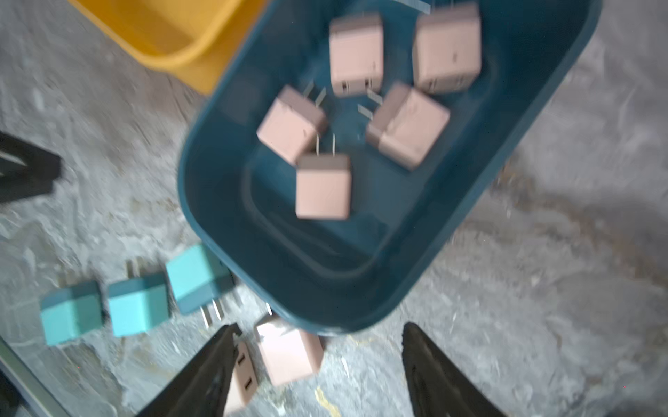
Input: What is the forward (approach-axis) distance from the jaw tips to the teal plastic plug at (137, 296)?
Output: ~9 centimeters
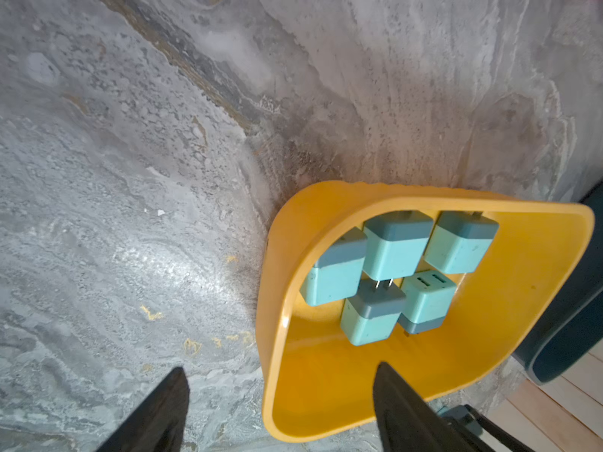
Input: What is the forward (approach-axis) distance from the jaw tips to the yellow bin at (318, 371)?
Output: ~7 centimeters
